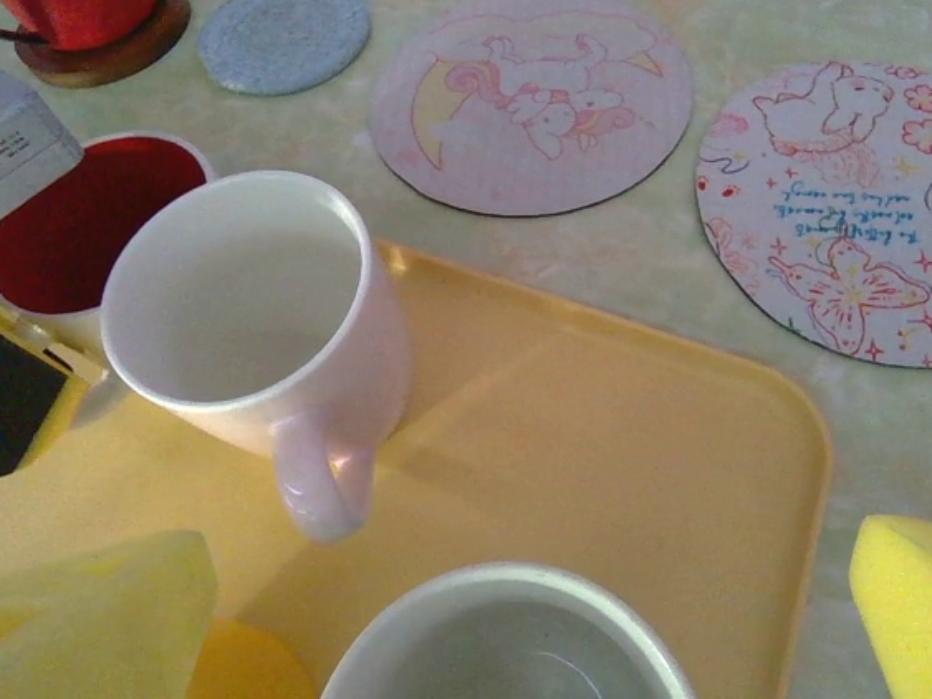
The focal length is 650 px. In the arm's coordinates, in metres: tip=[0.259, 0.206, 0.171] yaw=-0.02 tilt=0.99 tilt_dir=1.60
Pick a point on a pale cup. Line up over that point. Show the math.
Pale cup: pixel (509, 631)
Going straight down, the gripper lands at: (555, 605)
Error right in the image: about -0.014 m
Error up in the image: about -0.003 m
Image right, in the arm's axes = (cos(yaw), sin(yaw)) = (cos(-0.02), sin(-0.02)) = (1.000, -0.020)
Image up, in the arm's axes = (-sin(yaw), cos(yaw)) = (0.020, 1.000)
Move = error right * image right + error up * image up = -0.014 * (1.000, -0.020) + (-0.003) * (0.020, 1.000) = (-0.014, -0.003) m
Goal = tip + move = (0.259, 0.206) + (-0.014, -0.003) = (0.245, 0.203) m
Length of the move = sqrt((-0.014)^2 + (-0.003)^2) = 0.014 m
Lined up to begin with (within 0.02 m)? 0.014 < 0.02, so yes
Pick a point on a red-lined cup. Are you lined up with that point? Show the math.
Red-lined cup: pixel (81, 217)
Going straight down, the gripper lands at: (555, 605)
Error right in the image: about -0.193 m
Error up in the image: about 0.156 m
Image right, in the arm's axes = (cos(yaw), sin(yaw)) = (cos(-0.02), sin(-0.02)) = (1.000, -0.020)
Image up, in the arm's axes = (-sin(yaw), cos(yaw)) = (0.020, 1.000)
Move = error right * image right + error up * image up = -0.193 * (1.000, -0.020) + 0.156 * (0.020, 1.000) = (-0.190, 0.160) m
Goal = tip + move = (0.259, 0.206) + (-0.190, 0.160) = (0.069, 0.366) m
Length of the move = sqrt((-0.190)^2 + 0.160^2) = 0.248 m
Lined up (within 0.02 m)? 0.248 >= 0.02, so no
